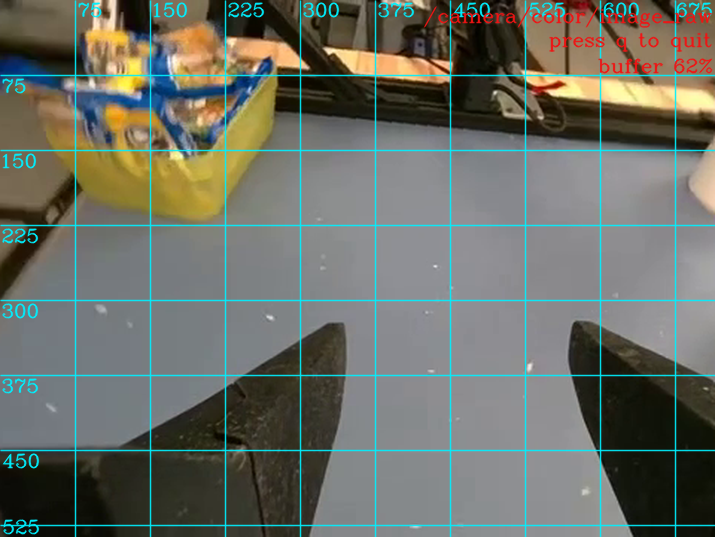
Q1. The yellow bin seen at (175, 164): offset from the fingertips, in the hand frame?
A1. Left 19.2 centimeters, up 0.1 centimeters and forward 25.8 centimeters

